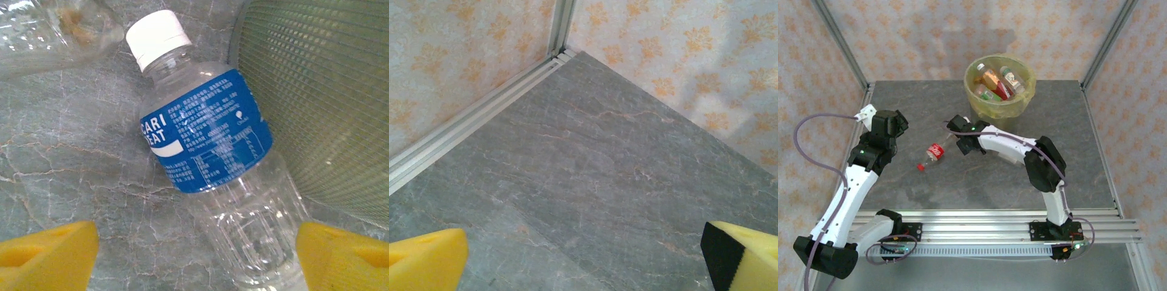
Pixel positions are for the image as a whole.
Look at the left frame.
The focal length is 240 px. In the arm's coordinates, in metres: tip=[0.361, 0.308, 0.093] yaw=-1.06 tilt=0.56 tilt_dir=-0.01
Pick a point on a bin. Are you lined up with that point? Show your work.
Bin: pixel (316, 103)
Going straight down, the gripper lands at: (165, 197)
Gap right in the picture ≈ 0.051 m
Gap up in the picture ≈ 0.053 m
Picture right, in the arm's axes = (cos(yaw), sin(yaw)) = (cos(-1.06), sin(-1.06)) = (0.489, -0.872)
Picture up, in the arm's axes = (-sin(yaw), cos(yaw)) = (0.872, 0.489)
Move = gap right * picture right + gap up * picture up = 0.051 * (0.489, -0.872) + 0.053 * (0.872, 0.489) = (0.071, -0.019) m
Target = tip + move = (0.361, 0.308) + (0.071, -0.019) = (0.432, 0.289) m
Distance to move = sqrt(0.071^2 + (-0.019)^2) = 0.073 m
Lined up (within 0.02 m)? 0.073 >= 0.02, so no
